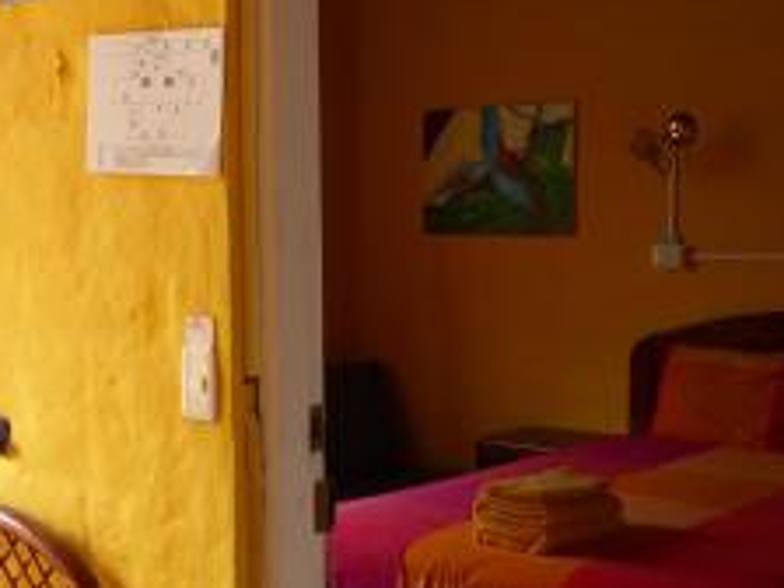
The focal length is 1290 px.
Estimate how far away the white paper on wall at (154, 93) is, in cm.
185.3
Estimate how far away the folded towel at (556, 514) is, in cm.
304.3
